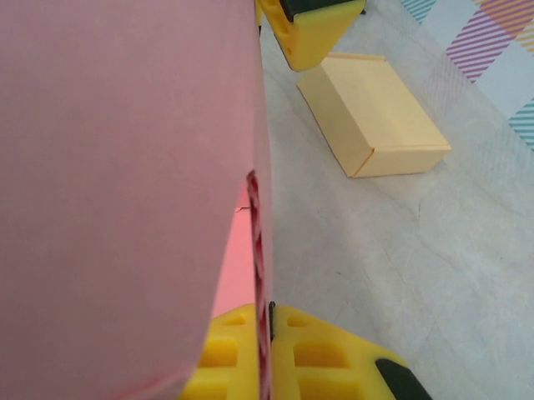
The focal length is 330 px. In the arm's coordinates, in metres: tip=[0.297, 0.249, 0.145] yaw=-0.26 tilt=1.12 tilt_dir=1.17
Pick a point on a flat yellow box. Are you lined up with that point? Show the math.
Flat yellow box: at (371, 112)
Going straight down, the gripper lands at: (204, 387)
Gap right in the picture ≈ 0.137 m
Gap up in the picture ≈ 0.244 m
Picture right, in the arm's axes = (cos(yaw), sin(yaw)) = (cos(-0.26), sin(-0.26)) = (0.966, -0.257)
Picture up, in the arm's axes = (-sin(yaw), cos(yaw)) = (0.257, 0.966)
Move = gap right × picture right + gap up × picture up = 0.137 × (0.966, -0.257) + 0.244 × (0.257, 0.966) = (0.195, 0.200) m
New position = tip + move = (0.297, 0.249) + (0.195, 0.200) = (0.492, 0.449) m
Distance to move = √(0.195² + 0.200²) = 0.279 m
Lined up (within 0.02 m)? 0.279 ≥ 0.02, so no
